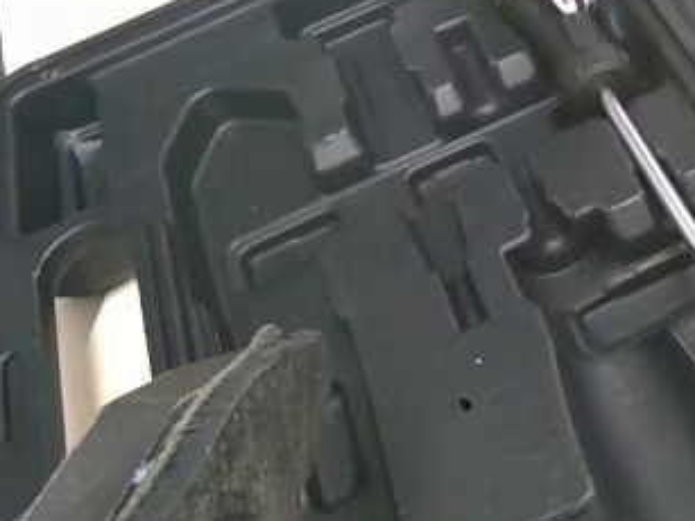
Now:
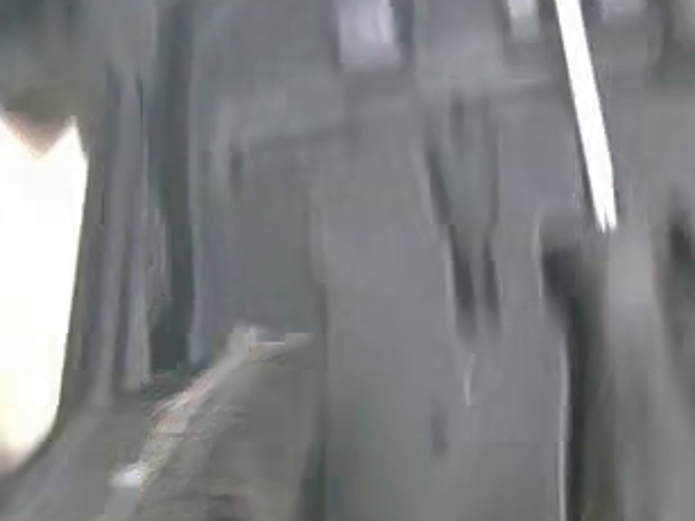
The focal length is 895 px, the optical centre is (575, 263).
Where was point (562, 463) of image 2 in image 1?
[560, 398]
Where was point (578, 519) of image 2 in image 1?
[581, 433]
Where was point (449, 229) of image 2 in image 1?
[432, 264]
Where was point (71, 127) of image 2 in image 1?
[109, 268]
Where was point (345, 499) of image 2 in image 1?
[404, 468]
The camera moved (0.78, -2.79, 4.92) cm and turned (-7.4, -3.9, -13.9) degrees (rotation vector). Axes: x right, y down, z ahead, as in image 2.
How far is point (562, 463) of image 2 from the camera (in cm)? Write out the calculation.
Match in image 1: (560, 398)
Lens distortion: small
With the camera's turn undone = (560, 398) rotated by (7.4, 3.9, 13.9) degrees = (602, 282)
Disparity in y = 282 − 463 = -181 px
Pixels from centre = 282 − 263 = 19 px
Depth = (focal length × move down − pixels from centre × move ahead) ÷ disparity = (895 × (-2.79) − 19 × 4.92) ÷ (-181) = (-2497.05 − 93.48) ÷ (-181) = -2590.53 ÷ (-181) = 14.3 cm
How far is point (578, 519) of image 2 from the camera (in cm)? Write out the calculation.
Match in image 1: (581, 433)
Lens distortion: small
With the camera's turn undone = (581, 433) rotated by (7.4, 3.9, 13.9) degrees = (614, 321)
Disparity in y = 321 − 519 = -198 px
Pixels from centre = 321 − 263 = 58 px
Depth = (focal length × move down − pixels from centre × move ahead) ÷ disparity = (895 × (-2.79) − 58 × 4.92) ÷ (-198) = (-2497.05 − 285.36) ÷ (-198) = -2782.41 ÷ (-198) = 14.1 cm
